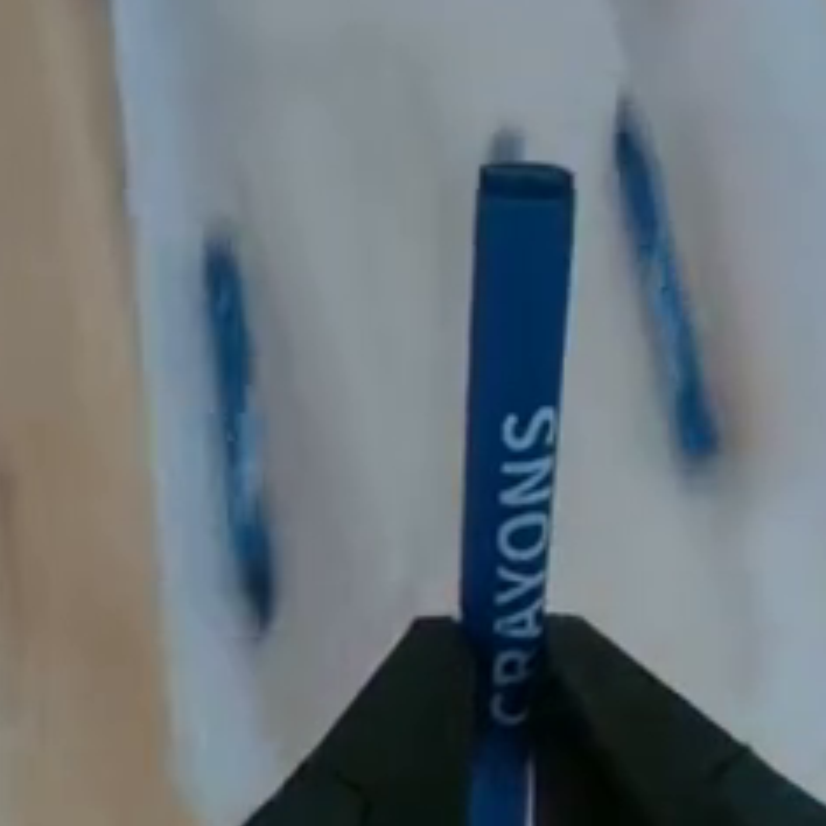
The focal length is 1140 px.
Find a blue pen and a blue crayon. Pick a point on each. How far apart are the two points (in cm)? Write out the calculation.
Blue pen: pixel (631, 148), depth ≈ 26.8 cm
Blue crayon: pixel (225, 288), depth ≈ 25.2 cm
Offset in the image plane ≈ 10.1 cm
Depth offset = 26.8 − 25.2 = 1.6 cm
Straight-line distance = √(offset in the image plane² + depth offset²) = √(10.1² + 1.6²) = 10.2 cm
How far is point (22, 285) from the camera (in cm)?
25.5
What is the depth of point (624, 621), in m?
0.242
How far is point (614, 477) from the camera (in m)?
0.249
